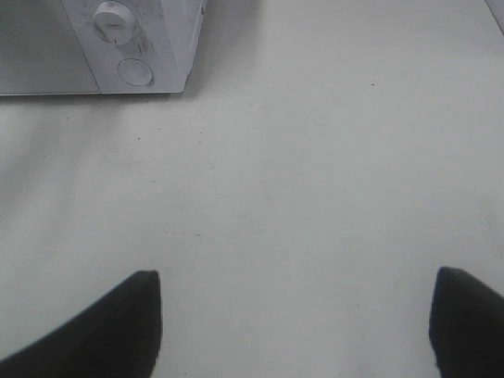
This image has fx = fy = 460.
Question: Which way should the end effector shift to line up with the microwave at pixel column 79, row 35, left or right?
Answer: Horizontally, the microwave is offset from the gripper to the left.

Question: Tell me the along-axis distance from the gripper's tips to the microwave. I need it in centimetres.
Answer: Only counting the approach direction, the microwave is forward of the fingertip plane by 38.5 cm.

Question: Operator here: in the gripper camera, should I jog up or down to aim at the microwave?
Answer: To point straight at the microwave, the robot's hand shifts in its camera picture up.

